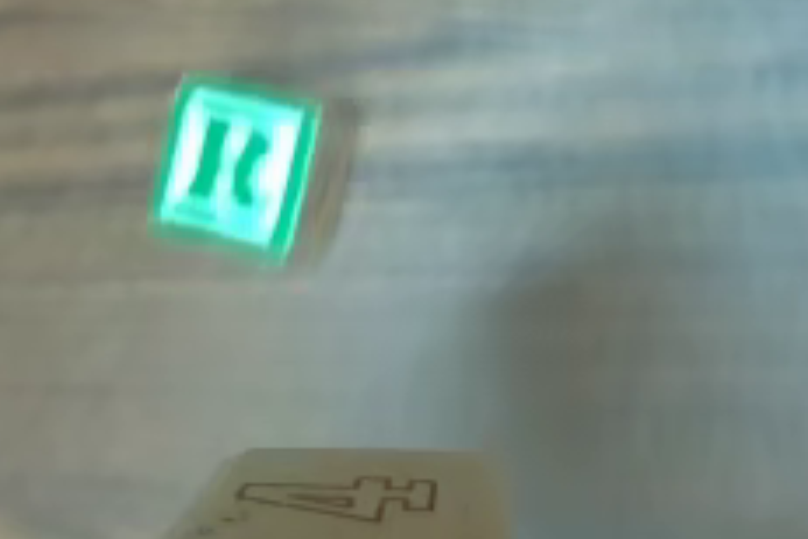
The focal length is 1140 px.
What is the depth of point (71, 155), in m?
0.260
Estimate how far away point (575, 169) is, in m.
0.235
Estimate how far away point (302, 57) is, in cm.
24.7
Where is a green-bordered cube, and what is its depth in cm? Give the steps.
Location: (250, 162)
Edges: (232, 249), (270, 89)
Apparent span = √((270 − 232)² + (249 − 89)²) = 164 px
Real span ≈ 3.2 cm
Depth = focal length × real span / apparent span = 1140 × 3.2 / 164 = 22.2 cm
